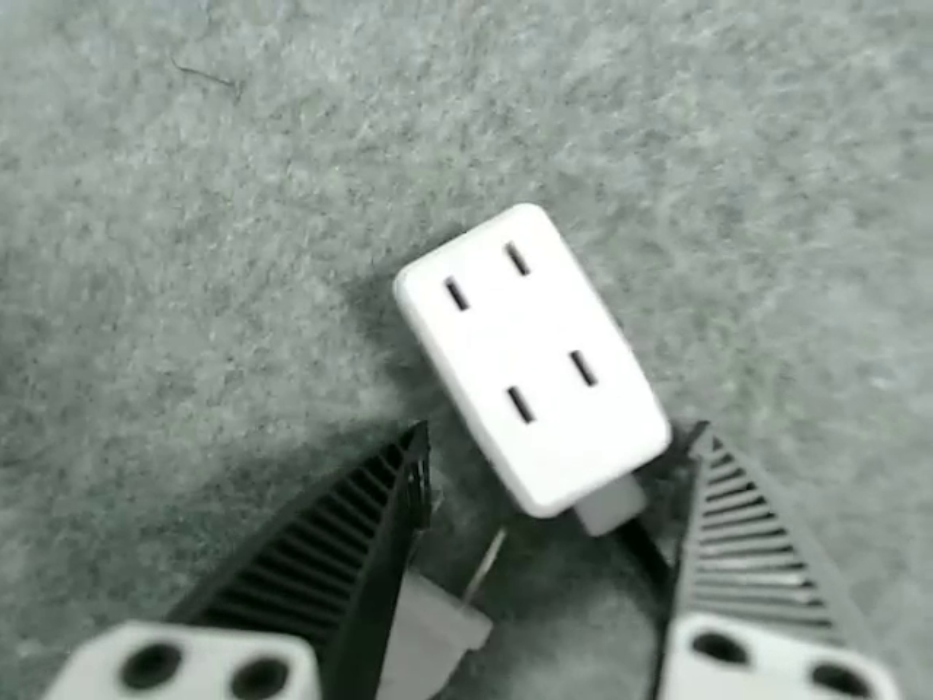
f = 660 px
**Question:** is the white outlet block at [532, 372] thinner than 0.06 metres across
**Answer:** Yep.

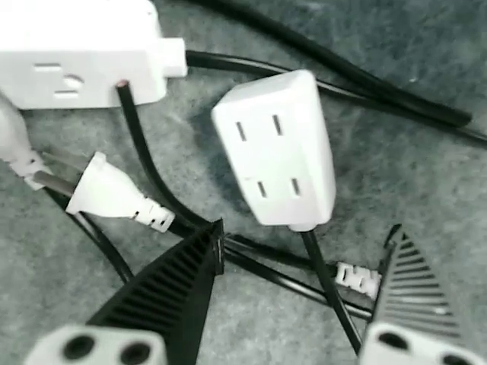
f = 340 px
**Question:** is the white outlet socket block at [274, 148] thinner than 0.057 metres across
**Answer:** Yep.

